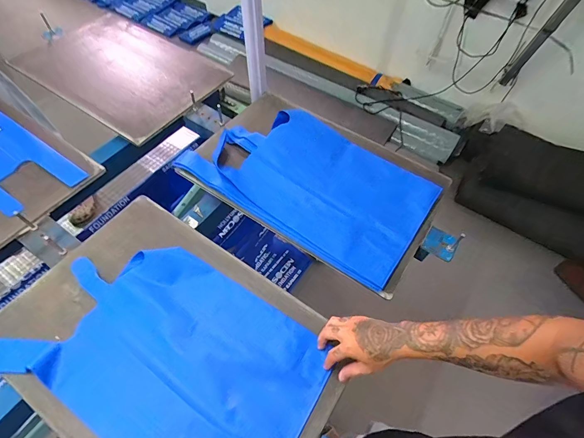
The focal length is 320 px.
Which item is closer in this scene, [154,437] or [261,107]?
[154,437]

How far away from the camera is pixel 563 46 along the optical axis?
1.246m

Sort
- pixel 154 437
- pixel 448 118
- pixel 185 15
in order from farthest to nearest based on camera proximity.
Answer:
pixel 185 15 → pixel 448 118 → pixel 154 437

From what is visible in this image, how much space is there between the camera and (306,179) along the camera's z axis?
0.822 metres

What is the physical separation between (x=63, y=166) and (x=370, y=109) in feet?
5.262

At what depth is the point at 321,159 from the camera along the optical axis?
87.1 centimetres

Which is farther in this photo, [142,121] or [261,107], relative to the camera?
[261,107]

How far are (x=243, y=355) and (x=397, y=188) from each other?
0.526m

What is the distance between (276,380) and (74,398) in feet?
1.090

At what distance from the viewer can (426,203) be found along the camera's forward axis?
2.549 ft

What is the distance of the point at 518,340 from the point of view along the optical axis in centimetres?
42.5

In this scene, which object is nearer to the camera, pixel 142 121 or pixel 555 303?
pixel 142 121

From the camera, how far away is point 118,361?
0.568 m

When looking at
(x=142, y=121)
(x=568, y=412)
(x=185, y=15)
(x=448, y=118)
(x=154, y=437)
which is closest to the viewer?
(x=568, y=412)

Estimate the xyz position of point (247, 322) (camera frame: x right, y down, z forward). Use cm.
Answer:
(-8.5, 19.6, 61.6)

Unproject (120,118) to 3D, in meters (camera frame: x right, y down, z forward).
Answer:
(-0.468, -0.274, 0.884)

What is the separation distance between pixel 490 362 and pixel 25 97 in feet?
5.020

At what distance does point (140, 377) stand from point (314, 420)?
308 mm

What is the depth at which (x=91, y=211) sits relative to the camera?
160.9 cm

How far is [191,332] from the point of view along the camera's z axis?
60.2 centimetres

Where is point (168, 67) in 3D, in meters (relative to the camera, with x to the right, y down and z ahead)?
(-0.382, -0.470, 1.005)

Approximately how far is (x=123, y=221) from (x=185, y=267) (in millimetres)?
195

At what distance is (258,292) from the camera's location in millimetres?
671
